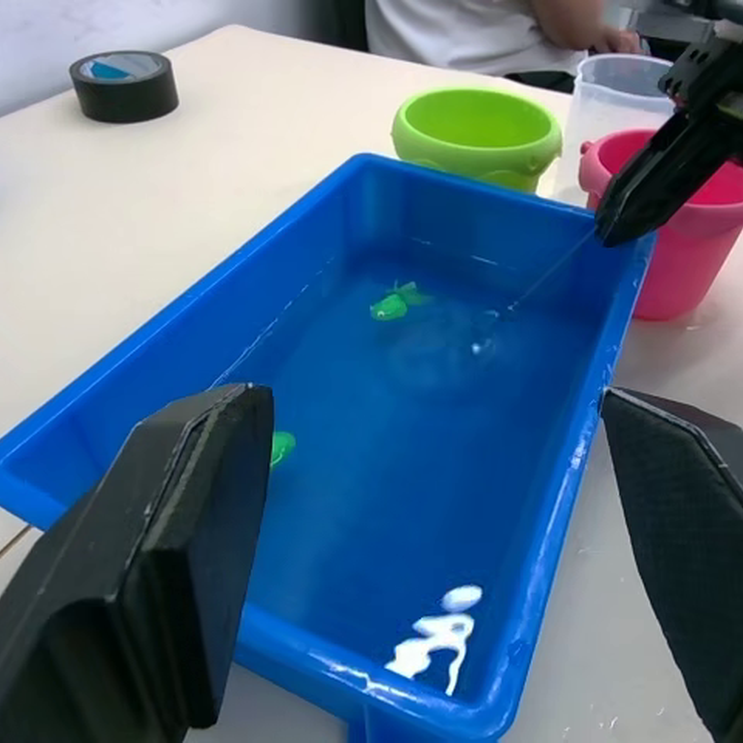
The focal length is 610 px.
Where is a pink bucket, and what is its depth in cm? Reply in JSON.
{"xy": [688, 271], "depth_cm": 33.6}
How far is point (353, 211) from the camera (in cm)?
36.4
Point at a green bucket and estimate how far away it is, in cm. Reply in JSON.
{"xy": [446, 124], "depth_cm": 41.9}
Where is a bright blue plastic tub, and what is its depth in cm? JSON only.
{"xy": [426, 483], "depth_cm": 25.9}
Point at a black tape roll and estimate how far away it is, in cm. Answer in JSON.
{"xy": [123, 85], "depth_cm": 54.5}
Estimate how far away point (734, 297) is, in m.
0.401
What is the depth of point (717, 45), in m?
0.213
